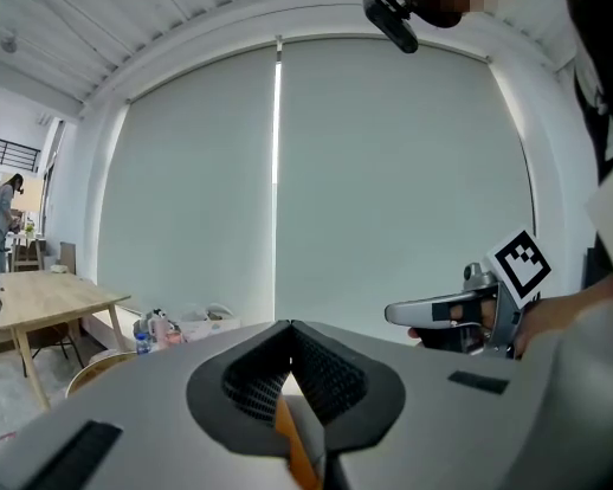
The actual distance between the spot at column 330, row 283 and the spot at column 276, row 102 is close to 1.070 metres.
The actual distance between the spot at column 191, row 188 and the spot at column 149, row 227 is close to 0.464 metres.
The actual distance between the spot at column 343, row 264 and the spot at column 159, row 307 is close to 1.295 metres.
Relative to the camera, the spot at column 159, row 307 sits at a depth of 1.026 metres.
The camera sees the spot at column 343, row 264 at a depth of 0.854 metres.
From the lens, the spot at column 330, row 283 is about 0.863 metres away.
